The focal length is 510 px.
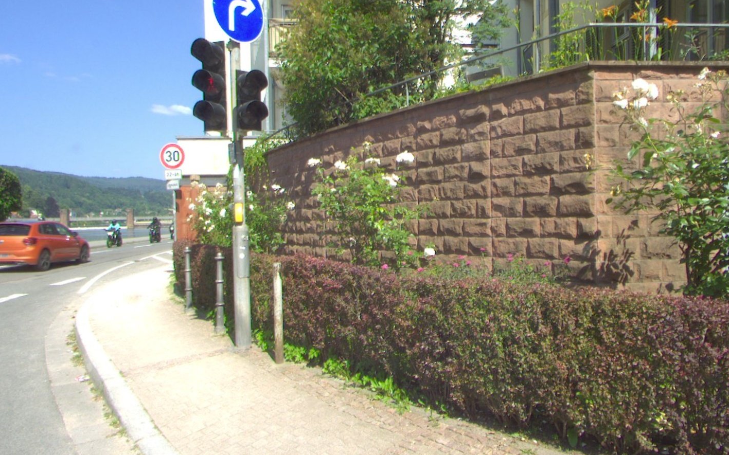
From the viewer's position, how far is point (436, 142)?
17.5ft

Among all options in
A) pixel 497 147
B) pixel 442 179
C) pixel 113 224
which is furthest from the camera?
pixel 113 224

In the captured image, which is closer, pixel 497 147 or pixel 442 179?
pixel 497 147

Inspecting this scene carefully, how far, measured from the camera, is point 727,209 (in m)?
2.81

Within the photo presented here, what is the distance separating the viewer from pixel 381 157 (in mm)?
6120

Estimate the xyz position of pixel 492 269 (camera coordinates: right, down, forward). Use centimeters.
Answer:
(122, 38, 479)

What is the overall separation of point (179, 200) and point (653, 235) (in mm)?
10842

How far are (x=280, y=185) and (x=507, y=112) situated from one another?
15.9 feet

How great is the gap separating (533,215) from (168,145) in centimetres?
986

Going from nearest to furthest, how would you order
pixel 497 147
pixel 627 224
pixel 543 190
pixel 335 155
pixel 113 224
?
pixel 627 224, pixel 543 190, pixel 497 147, pixel 335 155, pixel 113 224

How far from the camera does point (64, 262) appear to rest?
57.9 ft

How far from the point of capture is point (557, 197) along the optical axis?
432 centimetres

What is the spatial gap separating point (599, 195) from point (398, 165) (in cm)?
241

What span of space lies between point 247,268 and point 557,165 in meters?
3.14

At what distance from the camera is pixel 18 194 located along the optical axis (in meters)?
27.9

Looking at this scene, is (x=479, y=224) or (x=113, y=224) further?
(x=113, y=224)

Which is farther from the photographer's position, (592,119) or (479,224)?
(479,224)

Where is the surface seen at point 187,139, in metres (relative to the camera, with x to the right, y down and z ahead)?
(-4.41, -2.11, 12.80)

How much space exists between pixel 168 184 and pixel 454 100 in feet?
29.7

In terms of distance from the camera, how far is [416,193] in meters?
5.63

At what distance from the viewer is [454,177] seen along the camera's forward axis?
5.16 m

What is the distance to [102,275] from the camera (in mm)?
13870

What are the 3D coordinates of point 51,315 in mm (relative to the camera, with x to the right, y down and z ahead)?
(-4940, 1347, 8240)
